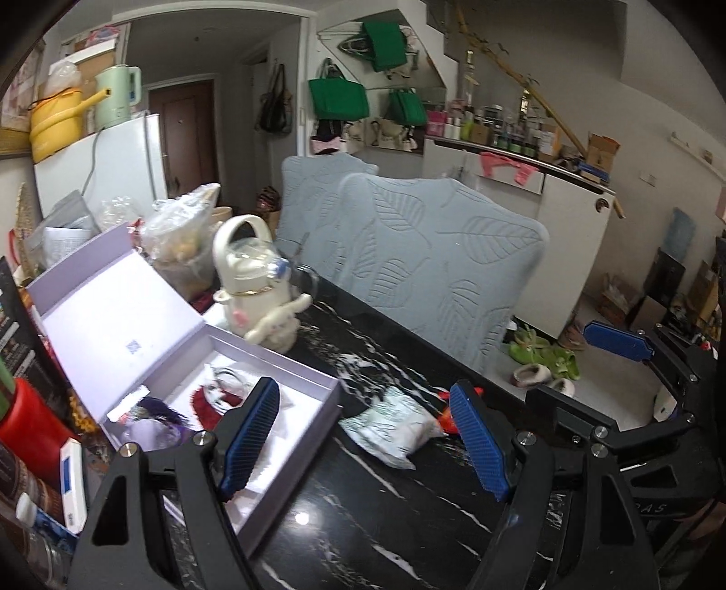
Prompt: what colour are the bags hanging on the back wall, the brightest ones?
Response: mostly green

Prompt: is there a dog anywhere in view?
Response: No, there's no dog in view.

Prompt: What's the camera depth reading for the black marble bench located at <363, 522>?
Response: 21.5 centimetres

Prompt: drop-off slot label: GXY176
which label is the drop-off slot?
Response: The drop-off slot label is GXY176.

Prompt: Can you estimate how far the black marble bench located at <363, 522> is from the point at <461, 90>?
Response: 224.2 centimetres

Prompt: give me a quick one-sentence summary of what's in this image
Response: A robot or hand-held gripper is over a cluttered dark marbled table in a home, with an open box, a pitcher and a crumpled packet on it, and covered chairs behind.

